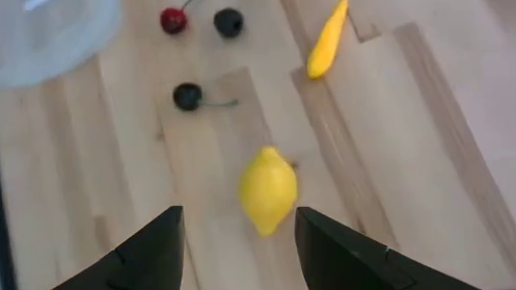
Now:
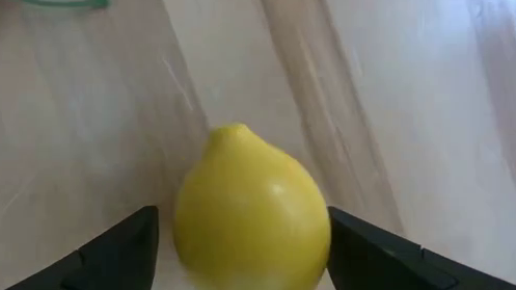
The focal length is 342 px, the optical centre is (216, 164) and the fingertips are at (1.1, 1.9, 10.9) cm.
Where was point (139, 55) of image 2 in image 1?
[249, 121]
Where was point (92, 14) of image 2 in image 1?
[232, 107]
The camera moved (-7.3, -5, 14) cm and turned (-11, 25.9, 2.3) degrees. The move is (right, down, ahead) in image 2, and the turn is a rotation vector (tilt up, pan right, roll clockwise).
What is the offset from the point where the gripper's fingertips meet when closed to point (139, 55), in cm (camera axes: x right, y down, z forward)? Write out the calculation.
Same point in image 1: (249, 121)
Lens distortion: small
Without the rotation = (249, 121) rotated by (11, -25.9, -2.3) degrees = (83, 47)
Disparity in x = 83 - 139 = -56 px
Pixels from centre = 83 - 216 = -133 px
Depth = (focal length · move right - pixels from centre · move ahead) / disparity = (342 · (-7.3) - (-133) · 14) / (-56) = (-2496.6 - (-1862)) / (-56) = -634.6 / (-56) = 11.3 cm
Right of the camera = (x - centre x) · depth / focal length = (139 - 216) · 11.3 / 342 = -2.5 cm
Down from the camera = (y - centre y) · depth / focal length = (55 - 164) · 11.3 / 342 = -3.6 cm
Offset = (right, down, depth) - fingertips = (-2.5, -3.6, 11.3) - (1.1, 1.9, 10.9) = (-3.6, -5.5, 0.4) cm
Between the fingers? no
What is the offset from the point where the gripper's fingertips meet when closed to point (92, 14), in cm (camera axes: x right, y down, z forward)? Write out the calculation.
Same point in image 1: (232, 107)
Lens distortion: small
Without the rotation = (232, 107) rotated by (11, -25.9, -2.3) degrees = (61, 29)
Disparity in x = 61 - 92 = -31 px
Pixels from centre = 61 - 216 = -155 px
Depth = (focal length · move right - pixels from centre · move ahead) / disparity = (342 · (-7.3) - (-155) · 14) / (-31) = (-2496.6 - (-2170)) / (-31) = -326.6 / (-31) = 10.5 cm
Right of the camera = (x - centre x) · depth / focal length = (92 - 216) · 10.5 / 342 = -3.8 cm
Down from the camera = (y - centre y) · depth / focal length = (14 - 164) · 10.5 / 342 = -4.6 cm
Offset = (right, down, depth) - fingertips = (-3.8, -4.6, 10.5) - (1.1, 1.9, 10.9) = (-4.9, -6.5, -0.4) cm
Between the fingers? no
